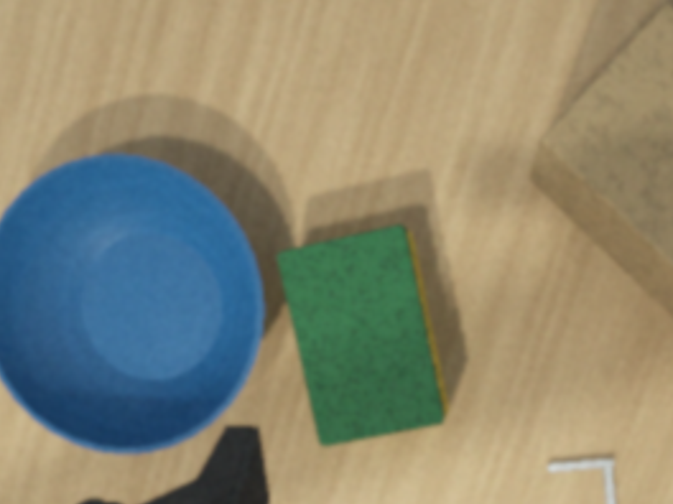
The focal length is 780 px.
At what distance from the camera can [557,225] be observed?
0.363 meters

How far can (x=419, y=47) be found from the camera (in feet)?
1.253

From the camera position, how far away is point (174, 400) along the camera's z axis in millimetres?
382

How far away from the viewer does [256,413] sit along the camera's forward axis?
0.387 m
